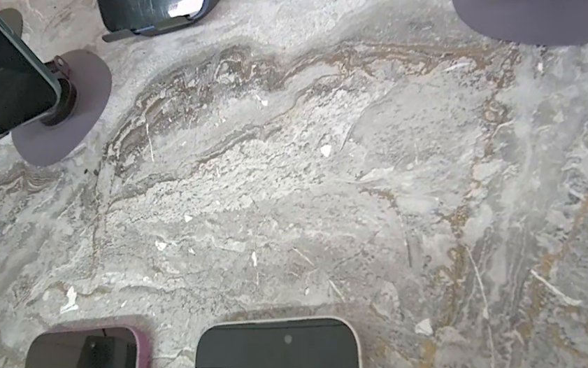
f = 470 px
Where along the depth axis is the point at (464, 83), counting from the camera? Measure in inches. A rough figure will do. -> 9 in
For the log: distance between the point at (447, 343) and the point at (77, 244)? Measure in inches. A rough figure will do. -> 8 in
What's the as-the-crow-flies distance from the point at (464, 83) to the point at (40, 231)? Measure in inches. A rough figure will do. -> 10 in
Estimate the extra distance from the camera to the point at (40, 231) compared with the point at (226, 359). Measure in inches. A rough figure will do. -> 3 in
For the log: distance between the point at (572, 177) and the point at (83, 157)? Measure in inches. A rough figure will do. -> 10 in
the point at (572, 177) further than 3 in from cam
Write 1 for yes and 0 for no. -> 1
